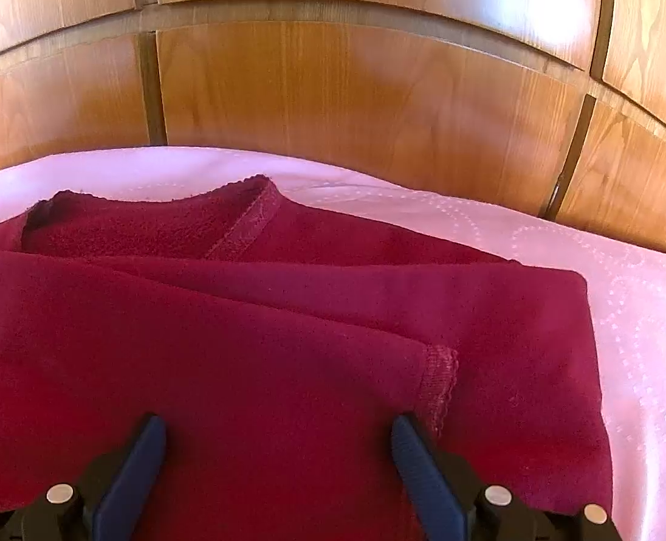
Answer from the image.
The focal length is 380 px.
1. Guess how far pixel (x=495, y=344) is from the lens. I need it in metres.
Somewhere near 0.125 metres.
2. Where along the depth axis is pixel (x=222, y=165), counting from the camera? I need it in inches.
Approximately 10.6 inches.
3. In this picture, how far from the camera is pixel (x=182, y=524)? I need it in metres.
Estimated at 0.070 metres.
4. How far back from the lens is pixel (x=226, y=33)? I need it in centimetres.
I'd estimate 23.9 centimetres.
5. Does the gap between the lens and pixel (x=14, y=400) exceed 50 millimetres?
Yes.
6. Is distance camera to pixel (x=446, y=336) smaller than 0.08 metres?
No.
